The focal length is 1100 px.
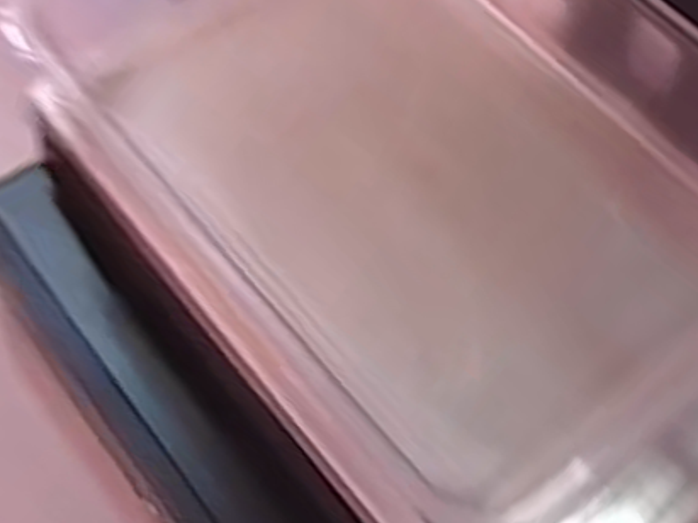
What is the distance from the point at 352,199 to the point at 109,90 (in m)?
0.136

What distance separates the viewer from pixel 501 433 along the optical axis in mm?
498

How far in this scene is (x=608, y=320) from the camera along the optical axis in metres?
0.537

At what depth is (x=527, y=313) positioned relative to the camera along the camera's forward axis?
1.758 ft

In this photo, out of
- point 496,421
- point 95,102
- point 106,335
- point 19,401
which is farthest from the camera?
point 19,401

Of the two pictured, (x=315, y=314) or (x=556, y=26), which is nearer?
(x=315, y=314)

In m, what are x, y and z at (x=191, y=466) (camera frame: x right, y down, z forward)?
(-0.082, 0.107, 0.595)

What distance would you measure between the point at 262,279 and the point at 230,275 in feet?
0.051

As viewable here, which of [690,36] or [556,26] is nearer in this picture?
[690,36]

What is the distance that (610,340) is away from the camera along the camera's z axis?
0.533 m

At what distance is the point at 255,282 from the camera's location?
20.40 inches

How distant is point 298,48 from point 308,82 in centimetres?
2.1

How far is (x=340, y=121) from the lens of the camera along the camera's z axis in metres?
0.575

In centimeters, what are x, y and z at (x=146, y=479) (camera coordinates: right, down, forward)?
(-10.8, 11.6, 60.8)

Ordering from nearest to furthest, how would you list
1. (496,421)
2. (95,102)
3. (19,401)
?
(496,421) < (95,102) < (19,401)

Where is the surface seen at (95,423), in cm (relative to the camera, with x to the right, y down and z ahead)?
(-13.9, 8.9, 62.5)

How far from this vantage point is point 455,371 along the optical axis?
51.2 cm

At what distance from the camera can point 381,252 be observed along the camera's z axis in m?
0.538

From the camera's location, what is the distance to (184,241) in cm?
53.0

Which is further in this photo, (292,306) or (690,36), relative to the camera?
(690,36)

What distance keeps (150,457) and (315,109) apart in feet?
0.676

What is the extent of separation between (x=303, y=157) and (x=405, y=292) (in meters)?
0.090

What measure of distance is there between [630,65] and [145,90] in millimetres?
264
